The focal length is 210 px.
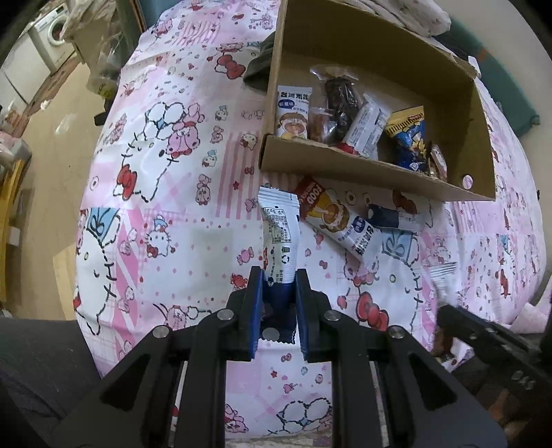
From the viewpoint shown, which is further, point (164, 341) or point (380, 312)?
point (380, 312)

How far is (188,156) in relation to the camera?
0.662 feet

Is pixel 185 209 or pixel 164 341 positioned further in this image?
pixel 185 209

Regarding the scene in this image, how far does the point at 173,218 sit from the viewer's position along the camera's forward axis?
0.598 ft

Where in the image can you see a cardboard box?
(362, 172)

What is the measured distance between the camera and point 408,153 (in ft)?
0.676

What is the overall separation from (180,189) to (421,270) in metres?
0.286

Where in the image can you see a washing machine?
(52,34)

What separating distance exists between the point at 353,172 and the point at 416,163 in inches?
3.98

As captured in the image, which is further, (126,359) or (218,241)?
(218,241)

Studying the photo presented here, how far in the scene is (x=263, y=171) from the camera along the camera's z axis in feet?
0.697

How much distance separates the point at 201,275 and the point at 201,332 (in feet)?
0.379

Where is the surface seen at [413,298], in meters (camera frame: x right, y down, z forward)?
(0.160, 0.091, 0.200)

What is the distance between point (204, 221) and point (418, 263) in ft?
0.805

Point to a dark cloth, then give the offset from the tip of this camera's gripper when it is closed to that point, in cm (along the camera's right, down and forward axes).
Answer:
(259, 65), offset (-2.3, -23.5, 9.0)

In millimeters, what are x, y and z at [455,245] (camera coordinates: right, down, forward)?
(260, 36, 227)

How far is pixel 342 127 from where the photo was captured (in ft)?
0.715

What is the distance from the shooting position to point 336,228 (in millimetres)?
192

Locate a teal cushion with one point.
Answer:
(511,93)

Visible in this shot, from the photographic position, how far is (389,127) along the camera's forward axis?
0.211m

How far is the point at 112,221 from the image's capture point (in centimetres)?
17.1

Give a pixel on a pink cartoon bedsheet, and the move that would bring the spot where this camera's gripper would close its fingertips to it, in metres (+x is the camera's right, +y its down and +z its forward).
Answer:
[179, 193], offset (-0.094, -0.061, 0.058)
